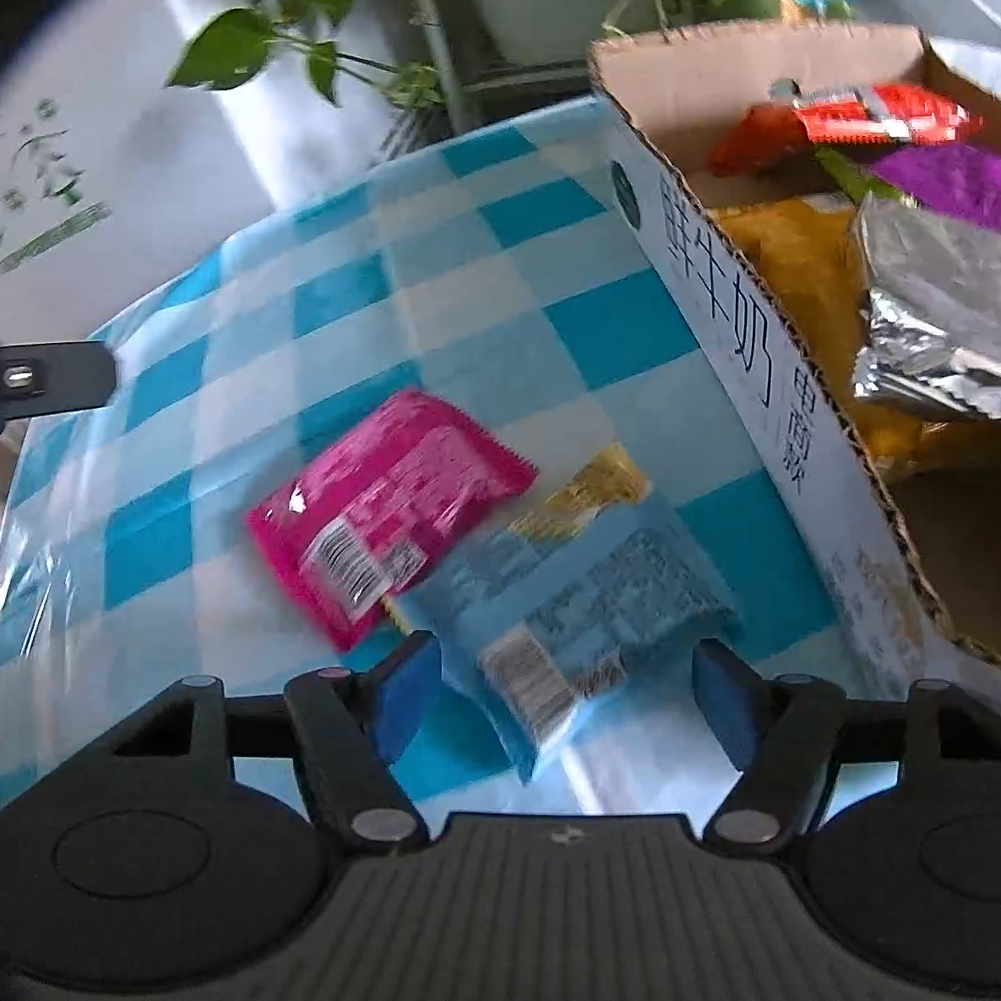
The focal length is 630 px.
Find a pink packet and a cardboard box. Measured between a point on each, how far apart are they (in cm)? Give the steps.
Pink packet: pixel (384, 512), depth ≈ 19.5 cm
Cardboard box: pixel (807, 444), depth ≈ 15.0 cm
Offset across the image ≈ 12.0 cm
Depth offset = 19.5 - 15.0 = 4.5 cm
Distance = sqrt(offset across the image^2 + depth offset^2) = sqrt(12.0^2 + 4.5^2) = 12.8 cm
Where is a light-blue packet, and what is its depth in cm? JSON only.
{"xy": [579, 605], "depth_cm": 16.8}
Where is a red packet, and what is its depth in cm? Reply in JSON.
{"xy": [874, 115], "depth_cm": 18.8}
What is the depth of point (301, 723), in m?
0.074
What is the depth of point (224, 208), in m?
0.375
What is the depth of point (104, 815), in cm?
4.6
